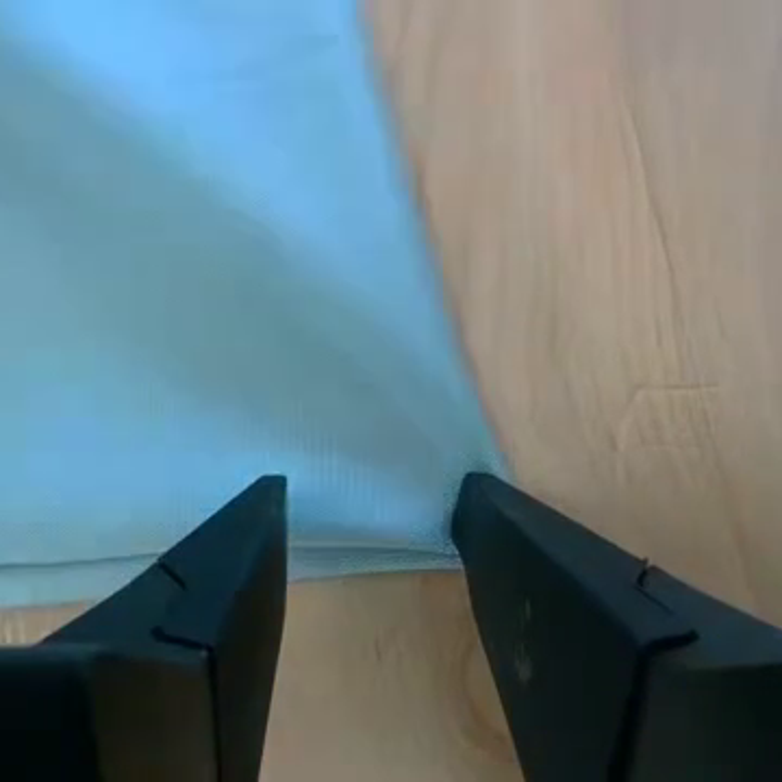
- the cloth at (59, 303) lateral displacement relative to the gripper: left by 6.1 cm
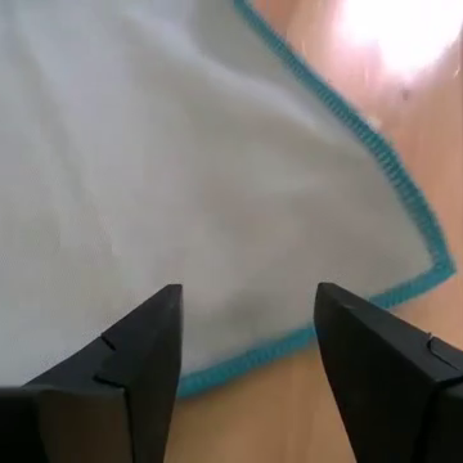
- the cloth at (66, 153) lateral displacement relative to the gripper: left by 6.1 cm
